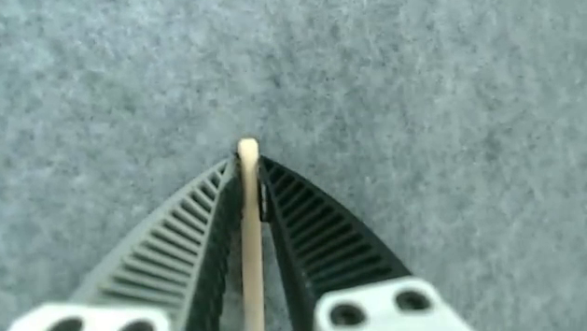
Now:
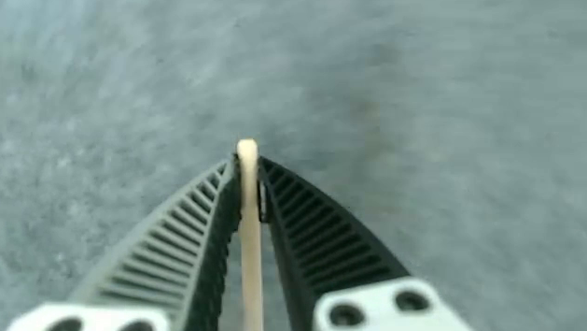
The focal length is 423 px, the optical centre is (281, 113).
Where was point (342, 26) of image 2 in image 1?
[461, 109]
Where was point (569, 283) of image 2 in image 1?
out of view
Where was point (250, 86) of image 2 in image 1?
[346, 158]
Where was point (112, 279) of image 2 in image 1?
on the gripper
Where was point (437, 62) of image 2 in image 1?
[541, 167]
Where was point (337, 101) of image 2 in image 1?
[431, 192]
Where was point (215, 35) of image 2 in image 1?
[326, 91]
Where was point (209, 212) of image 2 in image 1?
on the gripper
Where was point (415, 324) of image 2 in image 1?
on the gripper
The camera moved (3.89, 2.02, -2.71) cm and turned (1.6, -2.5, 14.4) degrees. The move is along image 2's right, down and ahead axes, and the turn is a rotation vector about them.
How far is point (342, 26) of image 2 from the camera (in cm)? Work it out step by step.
Same point in image 1: (461, 109)
Lens distortion: small
Without the rotation = (461, 109) rotated by (-1.6, 2.5, -14.4) degrees = (477, 73)
Shift in x = 477 − 342 = 135 px
Pixels from centre = 477 − 281 = 196 px
Depth = (focal length × move right − pixels from centre × move ahead) ÷ shift = (423 × 3.89 − 196 × (-2.71)) ÷ 135 = (1645.47 − (-531.16)) ÷ 135 = 2176.63 ÷ 135 = 16.1 cm
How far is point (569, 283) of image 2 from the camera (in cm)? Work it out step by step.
Same point in image 1: out of view, so can't triangulate
Depth by eye ≈ 24.2 cm
